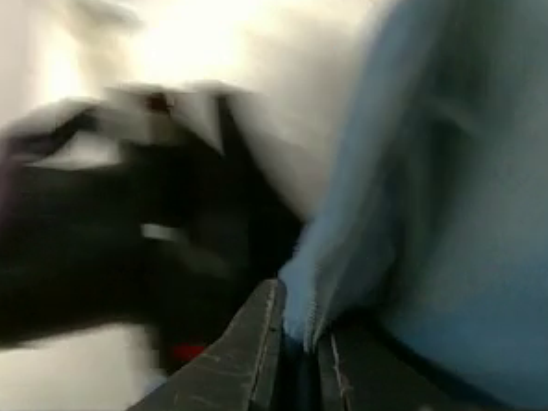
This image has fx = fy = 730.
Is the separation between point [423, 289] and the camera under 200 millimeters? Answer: yes
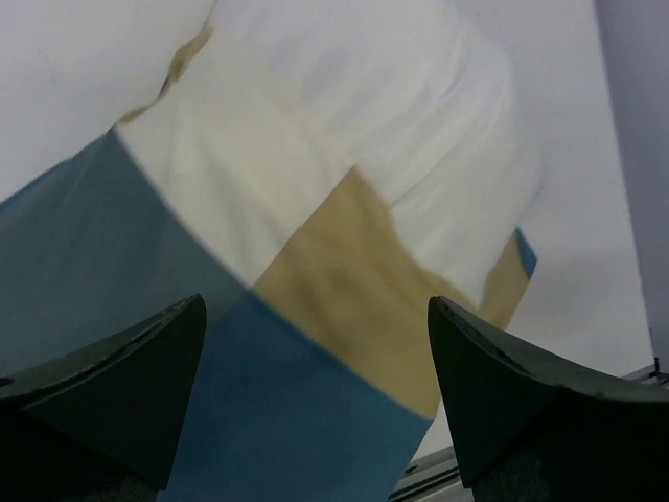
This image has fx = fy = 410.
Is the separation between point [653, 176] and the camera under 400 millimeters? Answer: no
